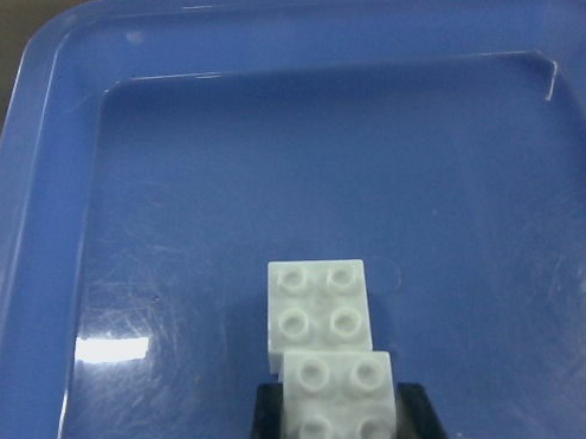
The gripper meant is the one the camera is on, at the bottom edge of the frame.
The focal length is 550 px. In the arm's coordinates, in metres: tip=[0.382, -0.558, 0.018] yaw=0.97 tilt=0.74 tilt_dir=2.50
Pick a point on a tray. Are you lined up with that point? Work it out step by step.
Tray: at (464, 134)
Where the gripper would land, going straight down: (340, 418)
Error right in the picture ≈ 0.063 m
Error up in the picture ≈ 0.124 m
Picture right, in the arm's axes = (cos(yaw), sin(yaw)) = (cos(0.97), sin(0.97)) = (0.565, 0.825)
Picture up, in the arm's axes = (-sin(yaw), cos(yaw)) = (-0.825, 0.565)
Move = error right × picture right + error up × picture up = 0.063 × (0.565, 0.825) + 0.124 × (-0.825, 0.565) = (-0.067, 0.122) m
New position = tip + move = (0.382, -0.558) + (-0.067, 0.122) = (0.315, -0.436) m
Length of the move = √((-0.067)² + 0.122²) = 0.139 m
Lined up (within 0.02 m)? 0.139 ≥ 0.02, so no
